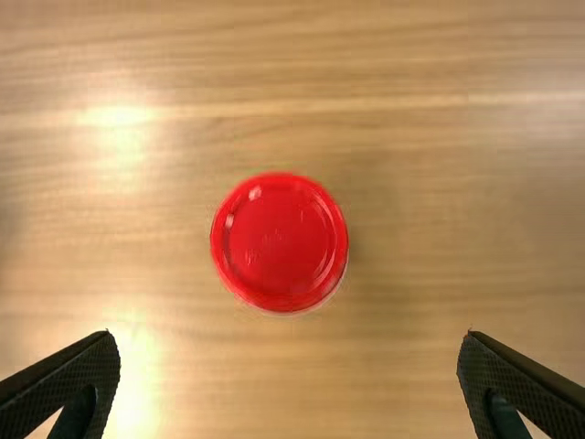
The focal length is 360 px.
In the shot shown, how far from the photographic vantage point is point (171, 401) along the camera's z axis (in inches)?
10.17

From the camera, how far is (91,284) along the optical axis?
0.270 meters

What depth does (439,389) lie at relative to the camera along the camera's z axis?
0.256 meters

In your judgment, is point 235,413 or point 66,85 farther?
point 66,85

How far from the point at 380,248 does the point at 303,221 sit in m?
0.127

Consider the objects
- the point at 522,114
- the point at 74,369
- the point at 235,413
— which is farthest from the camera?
the point at 522,114

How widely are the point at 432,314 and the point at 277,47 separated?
0.243 metres

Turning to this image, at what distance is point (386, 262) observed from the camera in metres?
0.268

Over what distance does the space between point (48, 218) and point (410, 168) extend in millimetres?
286

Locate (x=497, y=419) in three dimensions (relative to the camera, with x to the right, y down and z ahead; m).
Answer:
(0.048, 0.045, 0.079)

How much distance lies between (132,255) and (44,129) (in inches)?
5.07

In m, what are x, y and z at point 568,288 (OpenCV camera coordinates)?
(0.211, 0.051, 0.263)

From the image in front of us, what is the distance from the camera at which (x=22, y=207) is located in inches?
10.93

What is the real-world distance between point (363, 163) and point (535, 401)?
0.226 m

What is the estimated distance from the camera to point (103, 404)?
8.8 centimetres

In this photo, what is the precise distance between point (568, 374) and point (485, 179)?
0.154 metres

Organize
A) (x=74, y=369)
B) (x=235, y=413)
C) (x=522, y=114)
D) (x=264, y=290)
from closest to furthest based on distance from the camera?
(x=74, y=369)
(x=264, y=290)
(x=235, y=413)
(x=522, y=114)

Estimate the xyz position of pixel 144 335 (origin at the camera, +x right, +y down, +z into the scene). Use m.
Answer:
(-0.106, 0.086, 0.264)

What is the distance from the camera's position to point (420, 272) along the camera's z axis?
0.266 m

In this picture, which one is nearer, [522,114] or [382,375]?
[382,375]

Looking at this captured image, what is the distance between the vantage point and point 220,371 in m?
0.260

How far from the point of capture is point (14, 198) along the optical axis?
0.914 ft
